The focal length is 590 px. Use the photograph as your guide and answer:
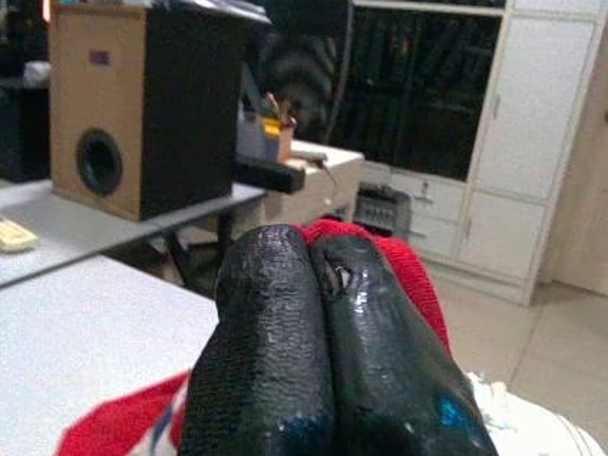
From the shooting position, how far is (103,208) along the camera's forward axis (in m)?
0.99

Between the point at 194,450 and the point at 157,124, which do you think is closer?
the point at 194,450

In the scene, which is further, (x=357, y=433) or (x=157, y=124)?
(x=157, y=124)

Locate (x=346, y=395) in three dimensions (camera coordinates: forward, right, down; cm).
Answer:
(6.2, 0.4, 1.7)

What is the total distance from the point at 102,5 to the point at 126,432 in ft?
2.54

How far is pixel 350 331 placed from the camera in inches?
2.68

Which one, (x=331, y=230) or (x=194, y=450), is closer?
(x=194, y=450)

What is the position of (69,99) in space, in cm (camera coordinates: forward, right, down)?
(98.4, -41.0, -22.4)

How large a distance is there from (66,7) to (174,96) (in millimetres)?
236

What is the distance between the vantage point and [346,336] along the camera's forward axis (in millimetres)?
68

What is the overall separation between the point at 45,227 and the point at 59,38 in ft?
1.10

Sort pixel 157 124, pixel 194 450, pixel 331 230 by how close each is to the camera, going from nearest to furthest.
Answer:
pixel 194 450, pixel 331 230, pixel 157 124

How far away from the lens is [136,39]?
882 mm

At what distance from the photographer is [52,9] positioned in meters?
0.95

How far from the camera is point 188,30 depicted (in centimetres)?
94.5

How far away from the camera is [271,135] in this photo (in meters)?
1.33

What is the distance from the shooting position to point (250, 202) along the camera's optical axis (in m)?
1.20

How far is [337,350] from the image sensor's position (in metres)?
0.07

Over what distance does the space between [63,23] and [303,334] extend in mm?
1039

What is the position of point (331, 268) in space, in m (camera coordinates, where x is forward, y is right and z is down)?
(0.080, 0.004, 0.006)

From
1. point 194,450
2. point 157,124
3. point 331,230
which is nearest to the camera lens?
point 194,450

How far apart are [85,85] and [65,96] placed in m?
0.06

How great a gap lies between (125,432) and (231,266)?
0.29 meters
